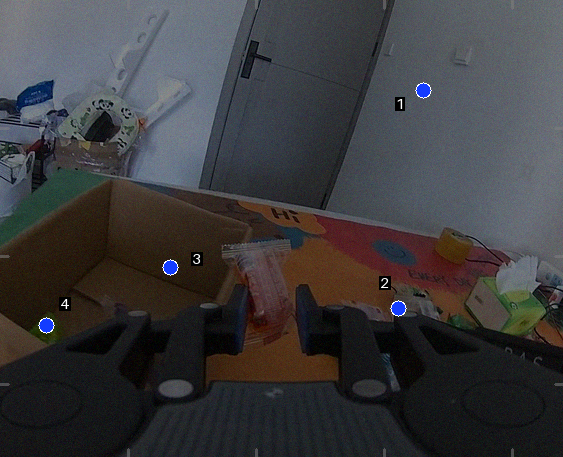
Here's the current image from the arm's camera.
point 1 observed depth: 137.5 centimetres
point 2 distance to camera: 39.3 centimetres
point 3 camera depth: 32.6 centimetres
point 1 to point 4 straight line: 163.0 centimetres
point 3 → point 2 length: 27.8 centimetres
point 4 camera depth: 19.7 centimetres
